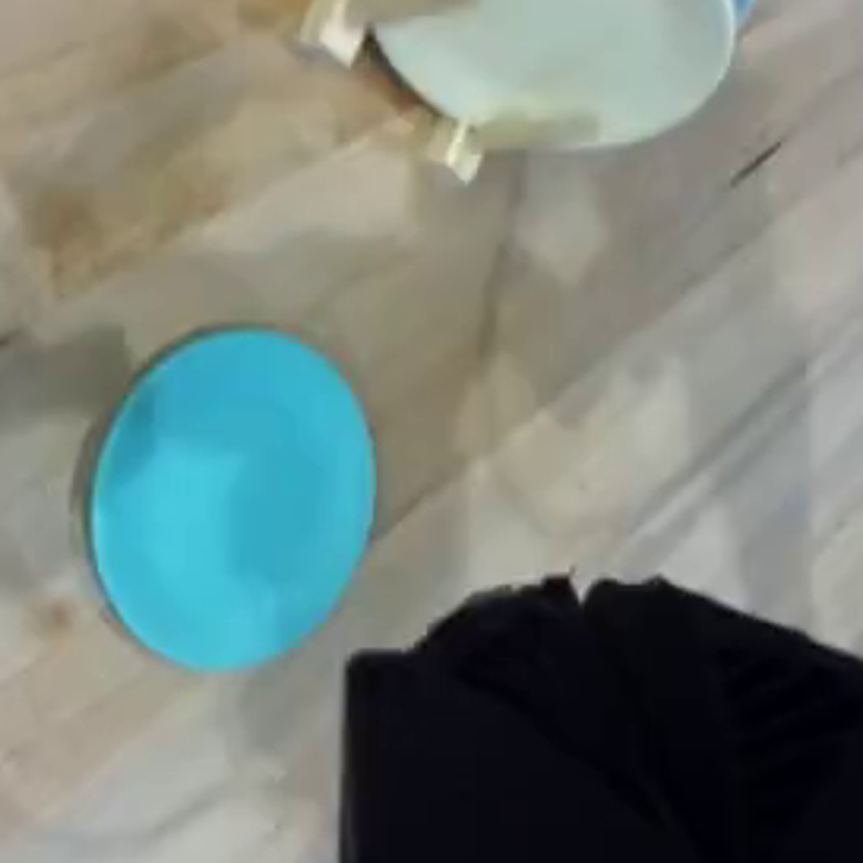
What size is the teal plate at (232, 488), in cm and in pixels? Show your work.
True size ~ 11.5 cm
Edge pixels: (230, 330), (230, 668)
Apparent size = 668 - 330 = 338 px
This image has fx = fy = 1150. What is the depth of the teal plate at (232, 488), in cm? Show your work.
Distance from the camera = focal length * true size / apparent size = 1150 * 11.5 / 338 = 39.1 cm
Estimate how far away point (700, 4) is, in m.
0.330
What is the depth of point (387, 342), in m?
0.425
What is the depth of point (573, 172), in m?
0.473
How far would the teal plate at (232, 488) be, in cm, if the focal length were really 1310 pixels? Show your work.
Distance from the camera = focal length * true size / apparent size = 1310 * 11.5 / 338 = 44.6 cm
